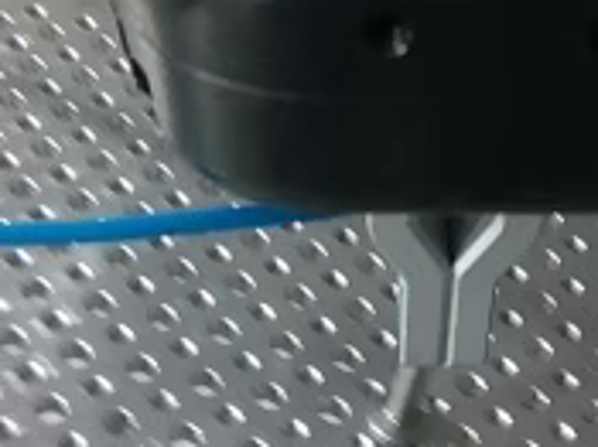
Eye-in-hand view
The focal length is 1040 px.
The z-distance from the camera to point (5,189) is 35.7 cm.
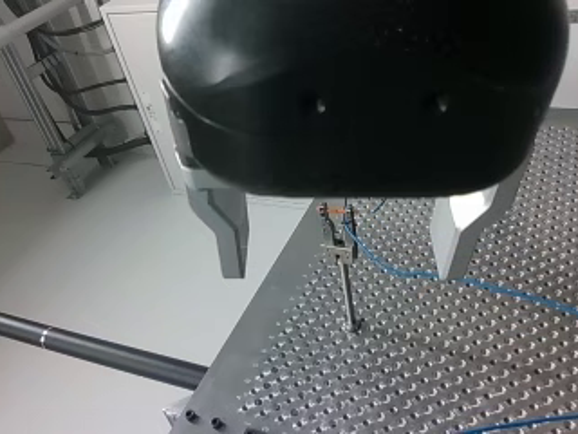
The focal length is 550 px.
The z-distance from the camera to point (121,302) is 174.2 cm.
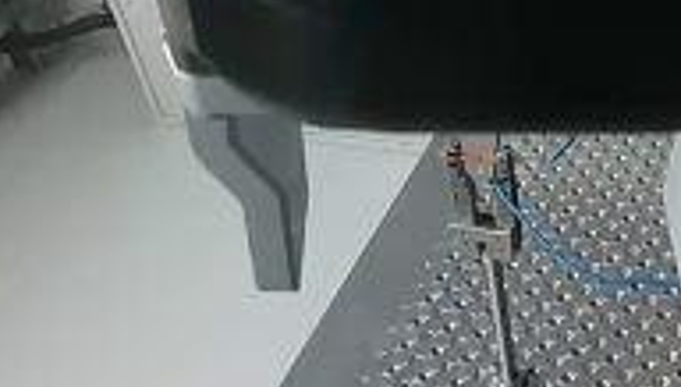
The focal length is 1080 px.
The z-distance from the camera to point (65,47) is 252.5 cm.
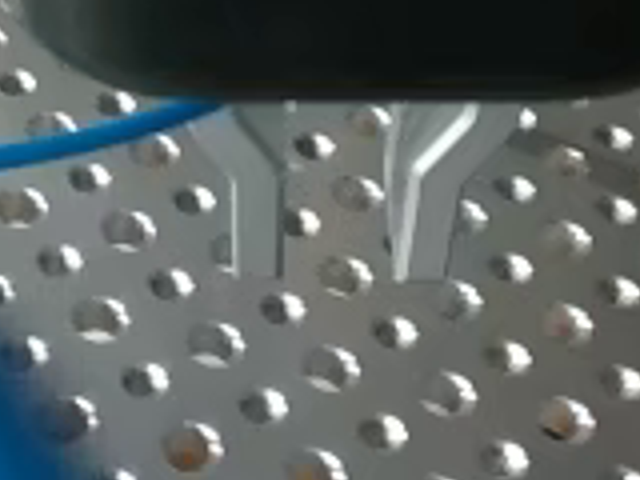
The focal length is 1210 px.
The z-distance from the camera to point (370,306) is 21.5 cm.
